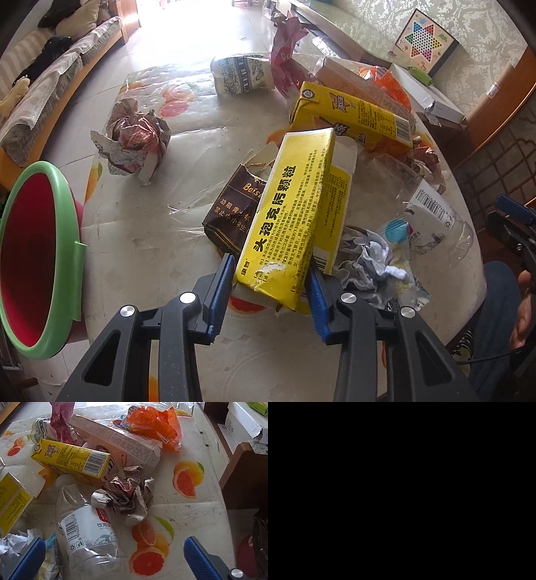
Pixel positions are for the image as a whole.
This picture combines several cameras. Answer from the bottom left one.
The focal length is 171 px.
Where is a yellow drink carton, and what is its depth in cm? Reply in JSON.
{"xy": [72, 459], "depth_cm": 22.0}
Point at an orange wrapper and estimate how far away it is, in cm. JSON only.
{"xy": [155, 425], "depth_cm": 26.1}
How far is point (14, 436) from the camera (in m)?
0.398
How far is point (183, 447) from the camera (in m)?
0.285
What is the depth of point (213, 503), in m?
0.217
